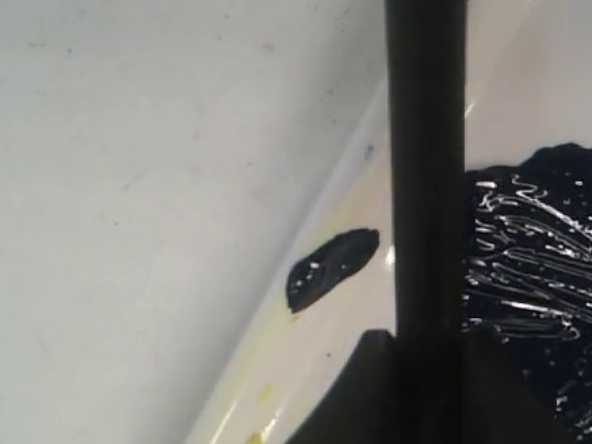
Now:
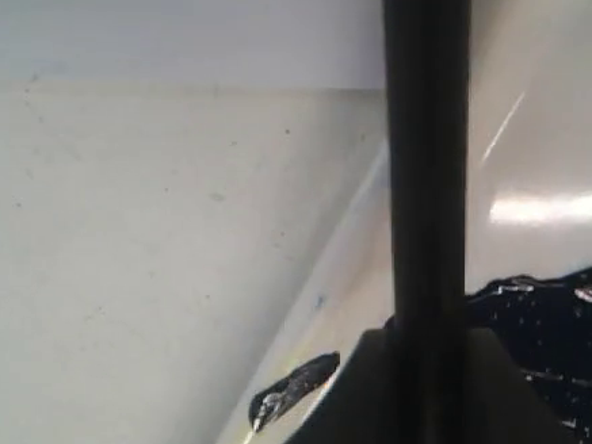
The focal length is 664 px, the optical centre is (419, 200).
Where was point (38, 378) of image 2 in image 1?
[75, 252]
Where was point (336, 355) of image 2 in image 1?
[376, 234]
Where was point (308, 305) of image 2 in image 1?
[353, 171]
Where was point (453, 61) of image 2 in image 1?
moved
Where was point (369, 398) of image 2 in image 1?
on the gripper
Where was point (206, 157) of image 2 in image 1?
[264, 1]
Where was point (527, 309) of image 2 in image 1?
[573, 182]
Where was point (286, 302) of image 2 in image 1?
[331, 170]
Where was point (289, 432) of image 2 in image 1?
[324, 321]
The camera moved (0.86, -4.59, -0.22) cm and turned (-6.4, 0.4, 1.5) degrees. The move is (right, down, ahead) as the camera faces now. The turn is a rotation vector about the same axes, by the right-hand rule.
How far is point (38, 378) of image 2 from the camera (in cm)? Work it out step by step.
Match in image 1: (75, 252)
Lens distortion: small
Corrected for the turn = (75, 252) rotated by (6.4, -0.4, -1.5) degrees = (71, 187)
Disparity in y = 187 - 378 = -191 px
Pixels from centre = 187 - 200 = -13 px
Depth = (focal length * move down - pixels from centre * move ahead) / disparity = (664 * (-4.59) - (-13) * (-0.22)) / (-191) = (-3047.76 - 2.86) / (-191) = -3050.62 / (-191) = 16.0 cm
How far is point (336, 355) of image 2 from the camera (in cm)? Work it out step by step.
Match in image 1: (376, 234)
Lens distortion: small
Corrected for the turn = (376, 234) rotated by (6.4, -0.4, -1.5) degrees = (371, 161)
Disparity in y = 161 - 355 = -194 px
Pixels from centre = 161 - 200 = -39 px
Depth = (focal length * move down - pixels from centre * move ahead) / disparity = (664 * (-4.59) - (-39) * (-0.22)) / (-194) = (-3047.76 - 8.58) / (-194) = -3056.34 / (-194) = 15.8 cm
